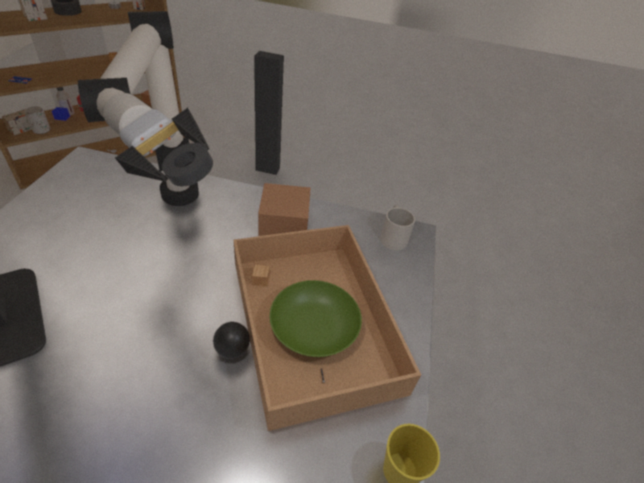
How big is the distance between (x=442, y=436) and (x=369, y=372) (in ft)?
2.787

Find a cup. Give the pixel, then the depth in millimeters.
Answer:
(410, 455), 682 millimeters

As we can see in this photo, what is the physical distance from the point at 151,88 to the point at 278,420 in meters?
0.729

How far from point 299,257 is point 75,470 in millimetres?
560

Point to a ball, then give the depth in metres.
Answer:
(231, 340), 0.745 metres

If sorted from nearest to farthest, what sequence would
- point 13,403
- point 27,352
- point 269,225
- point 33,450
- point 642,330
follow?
1. point 33,450
2. point 13,403
3. point 27,352
4. point 269,225
5. point 642,330

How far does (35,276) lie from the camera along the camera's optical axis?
0.865 m

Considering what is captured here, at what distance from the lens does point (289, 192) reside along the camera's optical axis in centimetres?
104.1

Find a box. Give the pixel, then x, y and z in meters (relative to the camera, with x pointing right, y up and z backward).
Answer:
(283, 209), at (-0.089, 0.074, -0.994)

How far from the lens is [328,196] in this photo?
2.339 m

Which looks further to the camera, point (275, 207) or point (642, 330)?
point (642, 330)

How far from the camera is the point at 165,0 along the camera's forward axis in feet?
6.512

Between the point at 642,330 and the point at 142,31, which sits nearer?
the point at 142,31

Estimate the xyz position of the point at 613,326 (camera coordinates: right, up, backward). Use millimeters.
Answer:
(1281, -373, -1876)

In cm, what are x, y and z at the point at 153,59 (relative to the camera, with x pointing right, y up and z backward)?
(-35.5, 38.3, -89.9)

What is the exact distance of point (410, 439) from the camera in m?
0.663

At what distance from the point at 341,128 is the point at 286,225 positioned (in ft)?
6.649

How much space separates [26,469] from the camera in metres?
0.627

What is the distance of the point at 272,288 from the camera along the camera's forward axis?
2.985 feet

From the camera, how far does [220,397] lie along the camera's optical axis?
733mm
